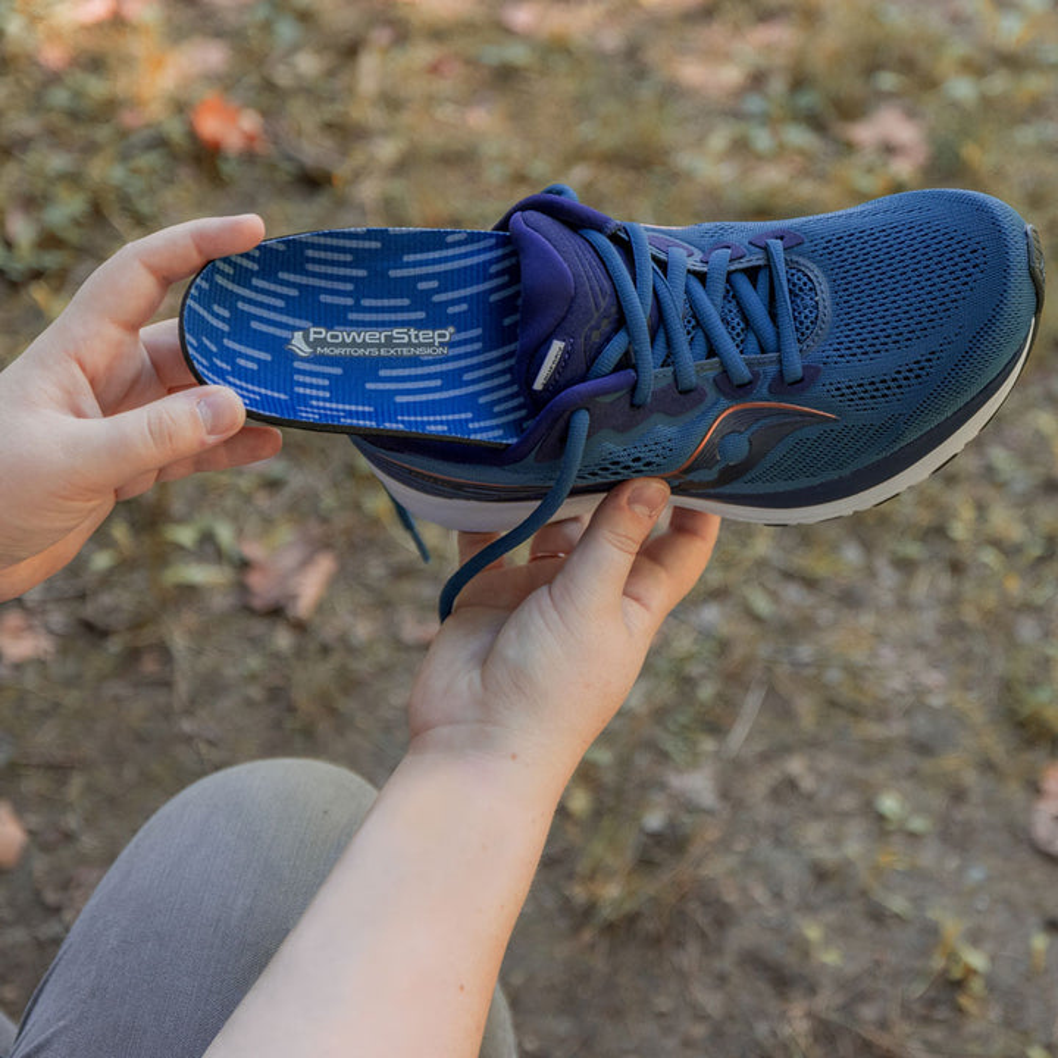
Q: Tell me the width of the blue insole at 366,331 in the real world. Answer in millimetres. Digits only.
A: 78
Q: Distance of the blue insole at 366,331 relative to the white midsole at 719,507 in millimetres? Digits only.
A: 169
